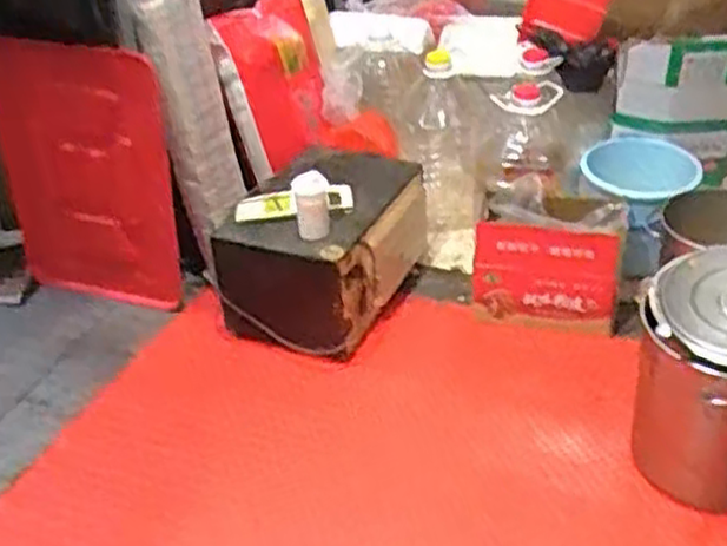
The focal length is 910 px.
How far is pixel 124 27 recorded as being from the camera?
2.082 meters

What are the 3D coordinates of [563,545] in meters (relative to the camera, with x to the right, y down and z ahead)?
(0.370, 0.502, 1.669)

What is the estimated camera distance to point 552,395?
78.24 inches

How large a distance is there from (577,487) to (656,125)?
951 mm

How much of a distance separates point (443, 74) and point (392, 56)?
238 millimetres

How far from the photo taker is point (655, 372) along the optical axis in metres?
1.540

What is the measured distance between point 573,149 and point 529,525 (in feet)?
3.248

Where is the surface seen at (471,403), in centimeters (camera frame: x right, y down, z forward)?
(24.1, 28.9, 200.7)

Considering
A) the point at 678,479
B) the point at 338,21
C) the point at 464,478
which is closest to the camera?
the point at 678,479

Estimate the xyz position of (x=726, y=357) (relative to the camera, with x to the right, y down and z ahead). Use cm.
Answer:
(61.4, 14.4, 150.1)

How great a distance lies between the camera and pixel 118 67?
1.884 m

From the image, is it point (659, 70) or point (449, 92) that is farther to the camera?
point (449, 92)

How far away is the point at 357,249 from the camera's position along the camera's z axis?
203.3 cm

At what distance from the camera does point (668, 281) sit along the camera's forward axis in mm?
1654

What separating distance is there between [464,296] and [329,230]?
0.390 metres

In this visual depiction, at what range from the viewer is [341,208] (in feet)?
6.741

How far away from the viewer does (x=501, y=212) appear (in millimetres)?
2075

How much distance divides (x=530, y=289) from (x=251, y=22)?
35.54 inches

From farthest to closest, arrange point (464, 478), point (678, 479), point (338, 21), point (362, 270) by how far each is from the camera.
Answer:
1. point (338, 21)
2. point (362, 270)
3. point (464, 478)
4. point (678, 479)

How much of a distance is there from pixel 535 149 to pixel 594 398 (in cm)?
62.9

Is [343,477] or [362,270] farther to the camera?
[362,270]

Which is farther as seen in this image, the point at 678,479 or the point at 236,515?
the point at 236,515

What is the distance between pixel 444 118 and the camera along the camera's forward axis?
2386mm
